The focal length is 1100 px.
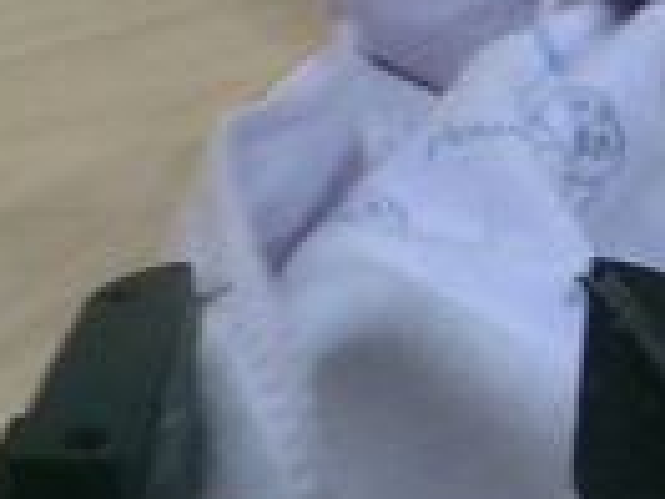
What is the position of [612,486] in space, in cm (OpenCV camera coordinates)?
(2.4, 2.1, 9.5)

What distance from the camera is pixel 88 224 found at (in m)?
0.256

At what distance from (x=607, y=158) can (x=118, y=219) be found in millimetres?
116

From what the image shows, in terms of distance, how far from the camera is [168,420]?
8.4 centimetres

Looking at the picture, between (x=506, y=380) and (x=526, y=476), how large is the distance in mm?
18

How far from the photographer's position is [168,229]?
0.868 feet

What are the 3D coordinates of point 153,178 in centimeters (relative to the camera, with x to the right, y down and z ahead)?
(-4.5, -1.8, 27.4)

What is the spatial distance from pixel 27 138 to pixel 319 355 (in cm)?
13.2

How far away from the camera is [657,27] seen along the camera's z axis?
222mm

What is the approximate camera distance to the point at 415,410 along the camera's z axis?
17.1 cm

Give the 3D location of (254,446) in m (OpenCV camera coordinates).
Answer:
(-0.008, 0.021, 0.116)

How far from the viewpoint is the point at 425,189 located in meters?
0.188

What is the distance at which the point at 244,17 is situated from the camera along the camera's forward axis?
1.103 ft

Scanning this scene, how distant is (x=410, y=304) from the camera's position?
0.166m

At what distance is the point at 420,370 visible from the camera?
167mm
